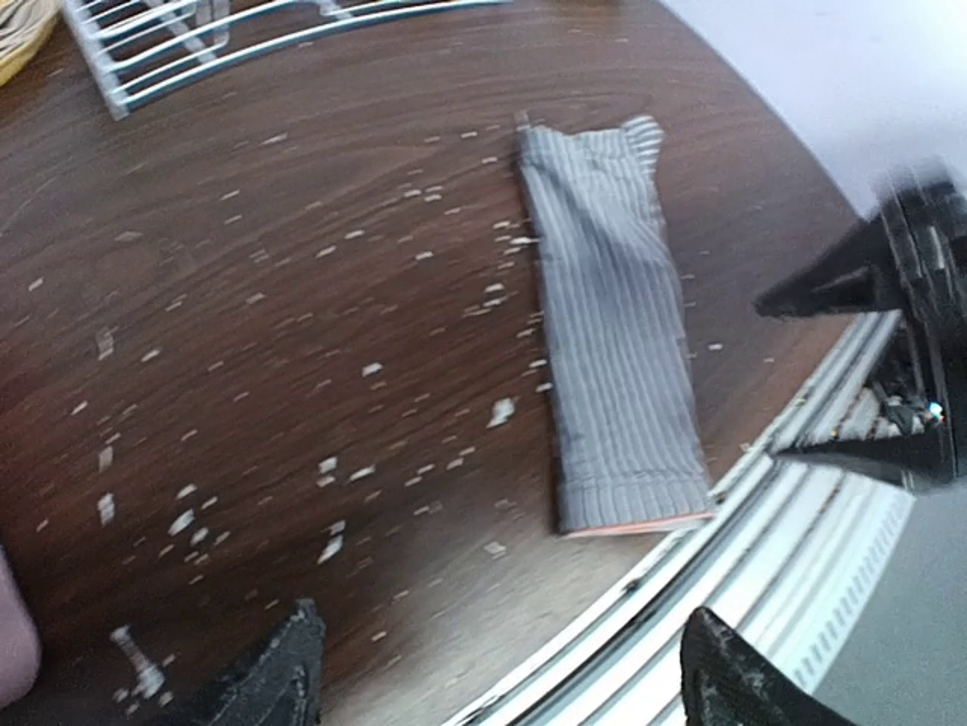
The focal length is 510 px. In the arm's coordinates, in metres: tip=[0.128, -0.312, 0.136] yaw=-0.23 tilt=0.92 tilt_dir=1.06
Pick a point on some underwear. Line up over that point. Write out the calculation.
Underwear: at (611, 325)
Where the gripper would land: (405, 613)
Offset right in the image: about 0.107 m
Offset up in the image: about 0.157 m
Image right, in the arm's axes = (cos(yaw), sin(yaw)) = (cos(-0.23), sin(-0.23)) = (0.974, -0.228)
Image up, in the arm's axes = (-sin(yaw), cos(yaw)) = (0.228, 0.974)
Move = offset right * image right + offset up * image up = 0.107 * (0.974, -0.228) + 0.157 * (0.228, 0.974) = (0.140, 0.129) m
Target = tip + move = (0.128, -0.312) + (0.140, 0.129) = (0.268, -0.183) m
Distance to move = sqrt(0.140^2 + 0.129^2) = 0.190 m
Lined up before moving (within 0.02 m)? 0.190 >= 0.02, so no
